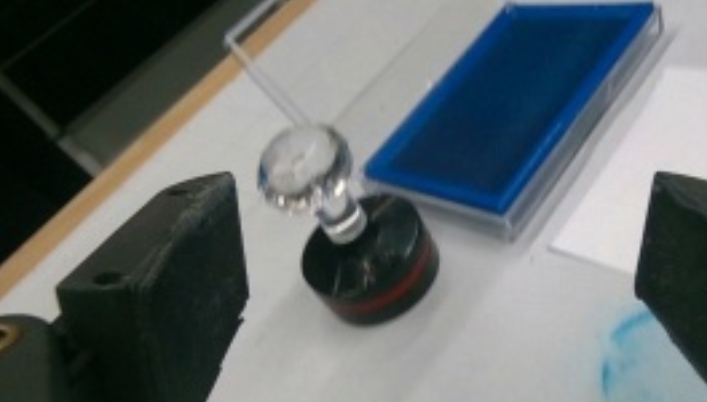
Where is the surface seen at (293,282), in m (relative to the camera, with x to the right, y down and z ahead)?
(-0.027, 0.039, 0.273)

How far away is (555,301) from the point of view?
0.20 m

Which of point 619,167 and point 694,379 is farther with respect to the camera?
point 619,167

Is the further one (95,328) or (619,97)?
(619,97)

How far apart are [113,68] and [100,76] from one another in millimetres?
42

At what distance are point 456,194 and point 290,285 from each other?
90 millimetres

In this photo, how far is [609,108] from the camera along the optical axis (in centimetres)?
25.0

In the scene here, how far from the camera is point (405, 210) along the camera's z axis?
23.1 cm

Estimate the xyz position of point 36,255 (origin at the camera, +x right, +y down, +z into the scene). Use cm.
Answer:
(-23.7, 4.3, 46.0)

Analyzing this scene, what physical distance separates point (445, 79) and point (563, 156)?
88mm

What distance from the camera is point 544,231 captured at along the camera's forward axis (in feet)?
0.72

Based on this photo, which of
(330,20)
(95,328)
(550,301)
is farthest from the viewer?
(330,20)

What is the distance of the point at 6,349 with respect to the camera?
0.232ft

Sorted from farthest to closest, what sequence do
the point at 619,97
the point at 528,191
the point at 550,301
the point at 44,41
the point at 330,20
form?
the point at 44,41
the point at 330,20
the point at 619,97
the point at 528,191
the point at 550,301

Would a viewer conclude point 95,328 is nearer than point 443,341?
Yes

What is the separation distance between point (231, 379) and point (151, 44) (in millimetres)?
1648

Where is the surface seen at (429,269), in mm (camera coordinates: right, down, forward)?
(31, 27, 228)

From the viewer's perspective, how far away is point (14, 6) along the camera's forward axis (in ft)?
3.98

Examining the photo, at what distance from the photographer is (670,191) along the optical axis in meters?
0.10

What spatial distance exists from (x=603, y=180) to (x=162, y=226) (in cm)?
18.5

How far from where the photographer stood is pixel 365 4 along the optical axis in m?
0.46

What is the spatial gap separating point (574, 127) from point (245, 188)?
0.644 feet

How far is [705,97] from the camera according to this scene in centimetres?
22.8
